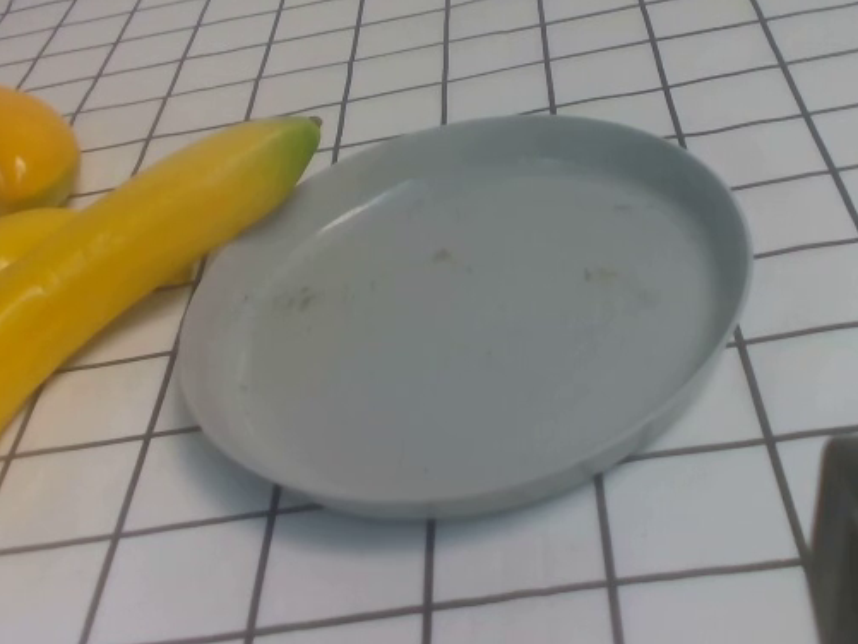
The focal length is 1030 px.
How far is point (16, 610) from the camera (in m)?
0.287
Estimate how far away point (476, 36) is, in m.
0.497
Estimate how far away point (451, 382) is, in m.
0.317
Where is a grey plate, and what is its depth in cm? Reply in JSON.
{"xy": [483, 305], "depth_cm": 34.1}
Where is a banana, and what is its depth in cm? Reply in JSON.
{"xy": [38, 310], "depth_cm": 33.6}
